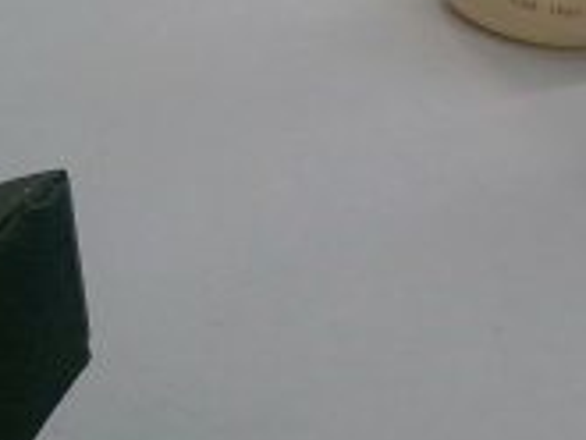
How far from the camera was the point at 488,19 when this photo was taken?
34.4cm

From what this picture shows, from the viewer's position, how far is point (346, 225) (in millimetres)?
235

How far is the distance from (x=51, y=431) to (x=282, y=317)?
60 mm

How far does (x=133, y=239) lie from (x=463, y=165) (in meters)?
0.114

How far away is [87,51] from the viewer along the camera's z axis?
310 millimetres

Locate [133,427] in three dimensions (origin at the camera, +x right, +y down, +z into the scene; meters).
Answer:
(-0.034, 0.045, 0.175)

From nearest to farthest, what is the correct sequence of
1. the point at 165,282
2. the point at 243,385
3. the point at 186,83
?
the point at 243,385, the point at 165,282, the point at 186,83

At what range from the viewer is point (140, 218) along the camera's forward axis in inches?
9.13

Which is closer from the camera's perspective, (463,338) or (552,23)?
(463,338)

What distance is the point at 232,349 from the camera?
0.635 feet

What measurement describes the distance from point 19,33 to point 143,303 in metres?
0.164

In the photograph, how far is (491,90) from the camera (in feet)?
1.021

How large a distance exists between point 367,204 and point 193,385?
87 mm

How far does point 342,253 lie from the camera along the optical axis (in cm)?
22.4

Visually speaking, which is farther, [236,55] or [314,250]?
[236,55]

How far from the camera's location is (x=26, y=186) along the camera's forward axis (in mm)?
87

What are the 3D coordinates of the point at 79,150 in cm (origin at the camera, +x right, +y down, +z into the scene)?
(-6.8, -2.3, 25.7)

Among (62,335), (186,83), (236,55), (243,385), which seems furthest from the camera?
(236,55)

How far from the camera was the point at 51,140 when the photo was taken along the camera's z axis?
260mm

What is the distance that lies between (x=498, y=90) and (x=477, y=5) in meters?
0.056

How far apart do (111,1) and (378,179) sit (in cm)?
16.7

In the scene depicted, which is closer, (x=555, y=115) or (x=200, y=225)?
(x=200, y=225)

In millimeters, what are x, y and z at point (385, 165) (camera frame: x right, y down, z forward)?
(32, -19, 261)
